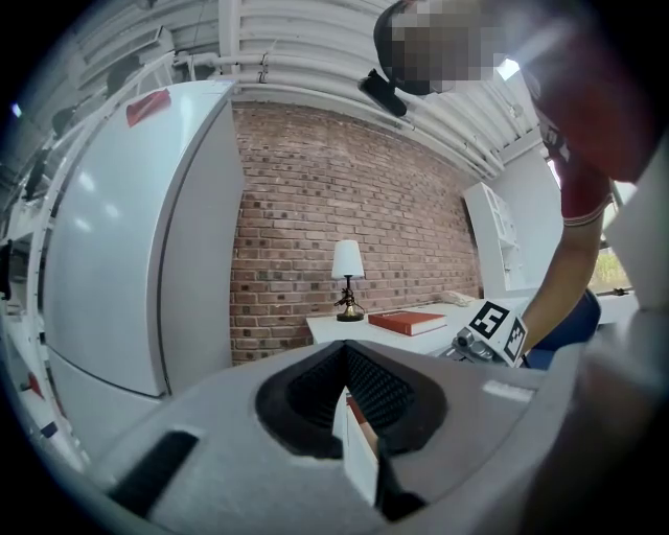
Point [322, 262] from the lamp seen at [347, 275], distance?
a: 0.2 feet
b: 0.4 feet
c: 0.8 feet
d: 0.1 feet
c

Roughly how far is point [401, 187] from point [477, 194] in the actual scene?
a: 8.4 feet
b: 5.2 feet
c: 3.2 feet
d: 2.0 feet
c

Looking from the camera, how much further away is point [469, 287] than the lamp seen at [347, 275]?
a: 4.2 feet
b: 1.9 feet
b

